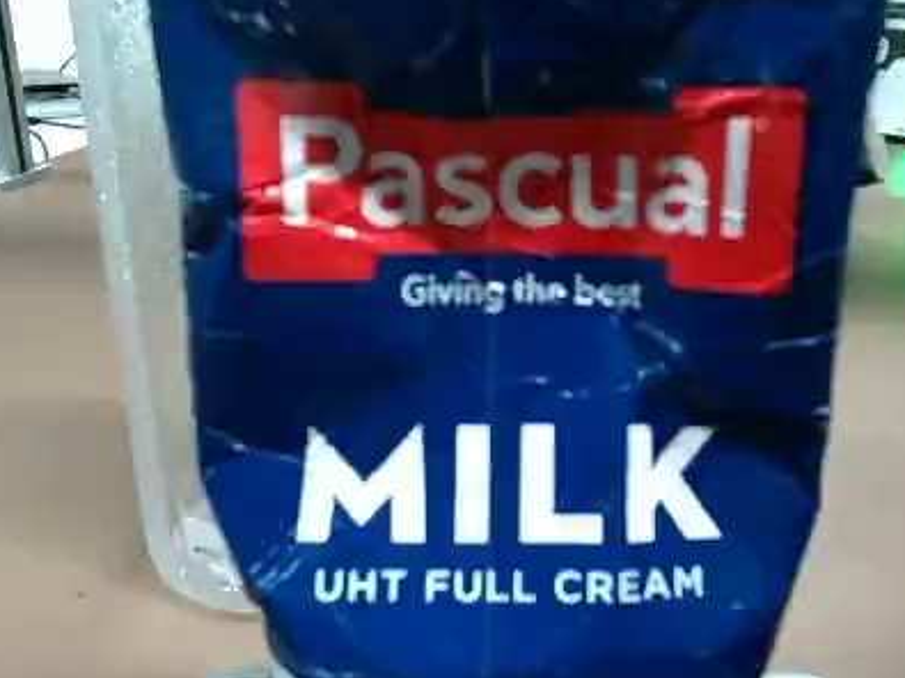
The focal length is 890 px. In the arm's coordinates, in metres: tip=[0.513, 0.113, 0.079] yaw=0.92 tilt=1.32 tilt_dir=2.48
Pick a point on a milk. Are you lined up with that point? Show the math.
Milk: pixel (507, 294)
Going straight down, the gripper lands: below the picture
Gap right in the picture ~ 0.000 m
Gap up in the picture ~ -0.056 m (as if seen from straight overhead; perspective puts the point's pixel above the landing spot)
Picture right, in the arm's axes = (cos(yaw), sin(yaw)) = (cos(0.92), sin(0.92)) = (0.606, 0.796)
Picture up, in the arm's axes = (-sin(yaw), cos(yaw)) = (-0.796, 0.606)
Move = gap right * picture right + gap up * picture up = 0.000 * (0.606, 0.796) + (-0.056) * (-0.796, 0.606) = (0.045, -0.034) m
Target = tip + move = (0.513, 0.113) + (0.045, -0.034) = (0.558, 0.079) m
Distance to move = sqrt(0.045**2 + (-0.034)**2) = 0.056 m
Lined up (within 0.02 m)? 0.056 >= 0.02, so no
